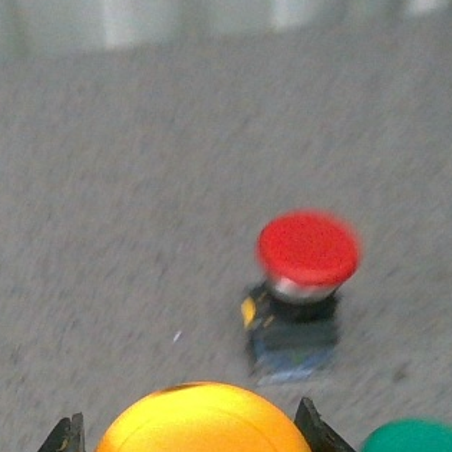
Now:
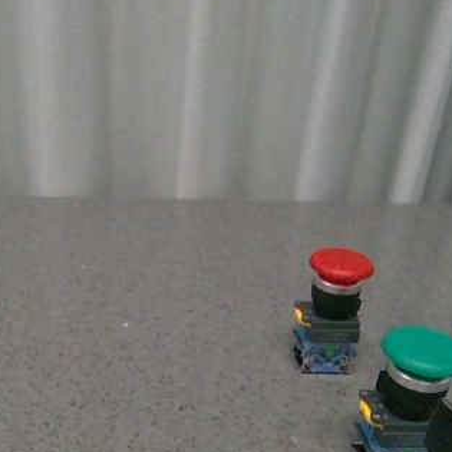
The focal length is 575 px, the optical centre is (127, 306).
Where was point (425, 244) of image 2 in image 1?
[451, 91]
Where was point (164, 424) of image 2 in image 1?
out of view
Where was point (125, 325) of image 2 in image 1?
[19, 312]
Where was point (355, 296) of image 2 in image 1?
[330, 295]
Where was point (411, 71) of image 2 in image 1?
out of view
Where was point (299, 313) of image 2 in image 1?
[251, 308]
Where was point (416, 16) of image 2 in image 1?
out of view
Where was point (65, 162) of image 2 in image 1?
out of view
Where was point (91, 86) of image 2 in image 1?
out of view
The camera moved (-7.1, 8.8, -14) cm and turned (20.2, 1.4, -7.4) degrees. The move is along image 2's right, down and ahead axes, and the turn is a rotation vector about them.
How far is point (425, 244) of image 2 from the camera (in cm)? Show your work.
In image 1: (451, 91)
Lens distortion: too large to triangulate
Estimated depth ≈ 57.0 cm
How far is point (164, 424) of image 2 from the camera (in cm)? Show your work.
In image 1: out of view, so can't triangulate
Estimated depth ≈ 33.2 cm
